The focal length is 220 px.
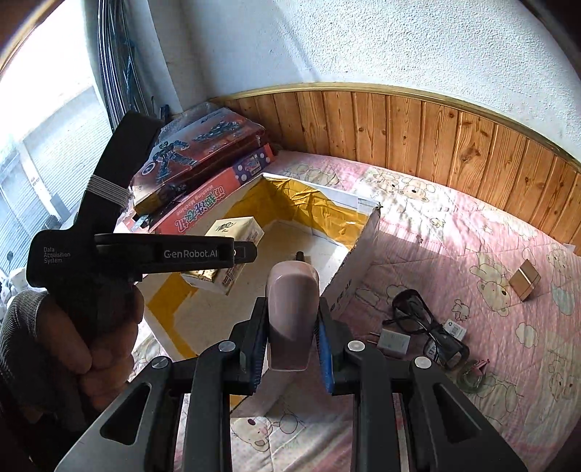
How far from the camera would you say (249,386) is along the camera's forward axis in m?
0.065

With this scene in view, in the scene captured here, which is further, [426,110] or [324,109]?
[324,109]

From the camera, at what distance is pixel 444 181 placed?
46.2cm

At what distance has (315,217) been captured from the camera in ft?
1.279

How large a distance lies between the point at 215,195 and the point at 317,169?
28.8 centimetres

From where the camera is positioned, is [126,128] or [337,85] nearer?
[126,128]

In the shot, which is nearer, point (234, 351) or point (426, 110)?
point (234, 351)

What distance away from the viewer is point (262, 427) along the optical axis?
21.5 cm

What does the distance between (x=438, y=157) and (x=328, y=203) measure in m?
0.352

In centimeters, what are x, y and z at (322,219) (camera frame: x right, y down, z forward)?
(5.6, -4.6, 38.1)

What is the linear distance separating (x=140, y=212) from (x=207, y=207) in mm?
203

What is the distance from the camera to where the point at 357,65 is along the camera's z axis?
394 millimetres

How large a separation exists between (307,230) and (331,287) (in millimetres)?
226

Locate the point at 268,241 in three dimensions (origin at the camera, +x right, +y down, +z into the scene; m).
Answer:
(-0.044, -0.010, 0.437)

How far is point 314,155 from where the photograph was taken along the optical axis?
0.653 meters

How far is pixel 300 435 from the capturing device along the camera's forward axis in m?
0.202

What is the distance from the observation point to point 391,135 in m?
0.480
